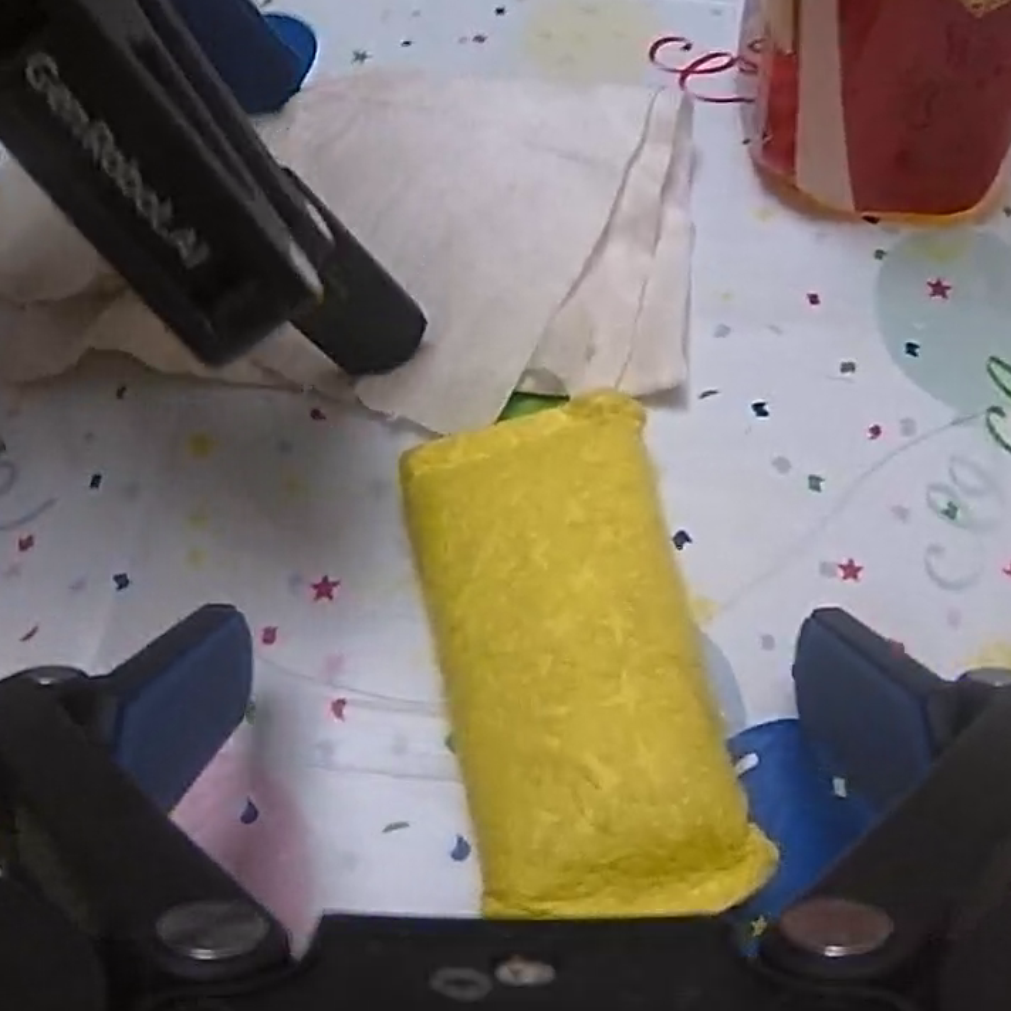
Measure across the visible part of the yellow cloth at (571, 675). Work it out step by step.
Actual size: about 4.1 cm
Opposite edges: (443, 712), (701, 639)
Size in the image = sqrt((701 - 443)^2 + (712 - 639)^2) = 268 px
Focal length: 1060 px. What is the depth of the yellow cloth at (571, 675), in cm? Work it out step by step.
Distance from the camera = focal length * actual size / size in the image = 1060 * 4.1 / 268 = 16.2 cm
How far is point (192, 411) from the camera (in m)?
0.208
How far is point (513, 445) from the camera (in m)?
0.168
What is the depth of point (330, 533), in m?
0.191
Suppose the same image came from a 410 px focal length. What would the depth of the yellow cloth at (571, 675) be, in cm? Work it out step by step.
Distance from the camera = focal length * actual size / size in the image = 410 * 4.1 / 268 = 6.3 cm
